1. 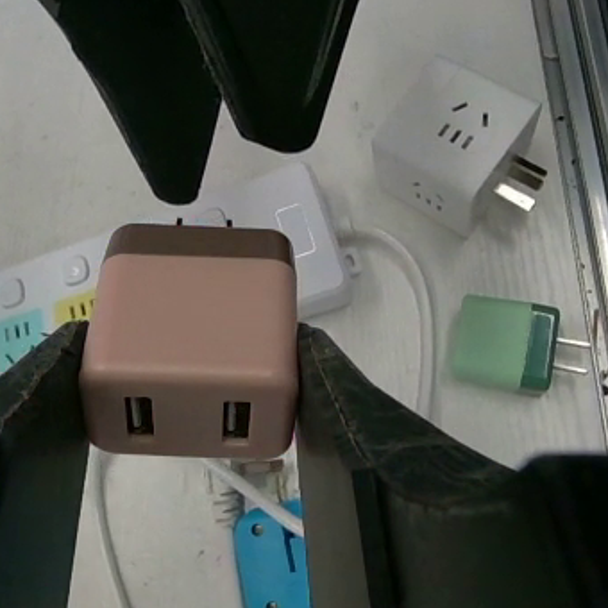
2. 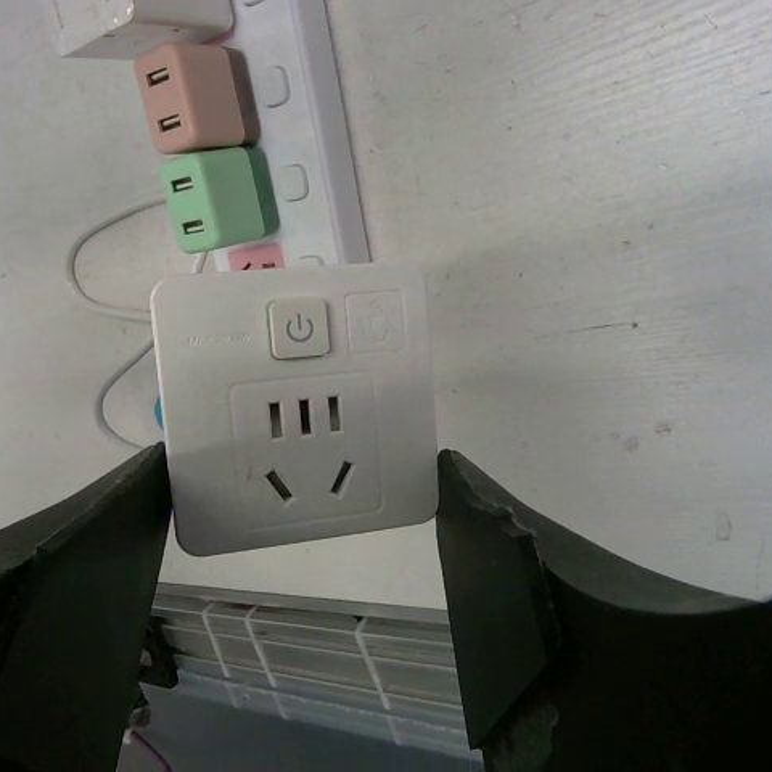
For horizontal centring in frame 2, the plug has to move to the right.
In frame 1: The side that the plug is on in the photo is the left.
